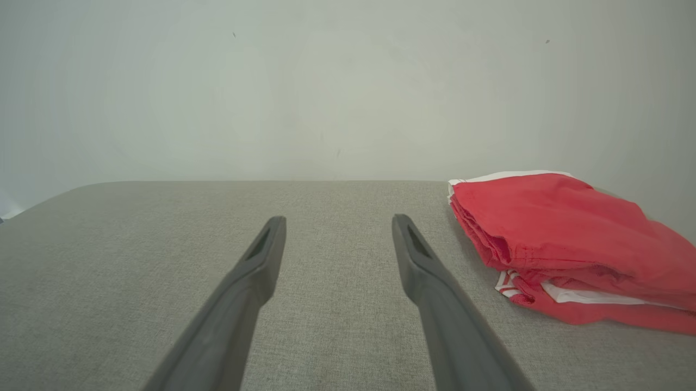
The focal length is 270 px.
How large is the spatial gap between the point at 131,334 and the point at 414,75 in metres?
0.57

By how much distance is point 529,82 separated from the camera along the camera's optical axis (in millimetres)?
492

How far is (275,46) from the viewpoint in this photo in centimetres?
52.3

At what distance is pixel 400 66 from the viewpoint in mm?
512

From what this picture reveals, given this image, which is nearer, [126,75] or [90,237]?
[90,237]

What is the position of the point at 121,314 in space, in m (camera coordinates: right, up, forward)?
(-0.210, -0.091, 0.240)

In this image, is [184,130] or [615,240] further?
[184,130]

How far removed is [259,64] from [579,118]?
0.65m

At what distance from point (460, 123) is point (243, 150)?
0.49 metres

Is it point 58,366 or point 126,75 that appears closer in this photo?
point 58,366

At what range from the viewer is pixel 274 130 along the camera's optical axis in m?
0.61

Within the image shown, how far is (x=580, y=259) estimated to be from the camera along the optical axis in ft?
0.63

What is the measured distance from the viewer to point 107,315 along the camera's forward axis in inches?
9.42

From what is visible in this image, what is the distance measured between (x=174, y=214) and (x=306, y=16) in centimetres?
42.3

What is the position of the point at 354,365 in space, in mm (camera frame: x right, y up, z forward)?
(5, -109, 194)

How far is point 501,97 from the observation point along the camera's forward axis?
512mm

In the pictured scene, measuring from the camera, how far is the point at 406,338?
0.21 m

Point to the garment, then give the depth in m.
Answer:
[565,245], 0.200 m
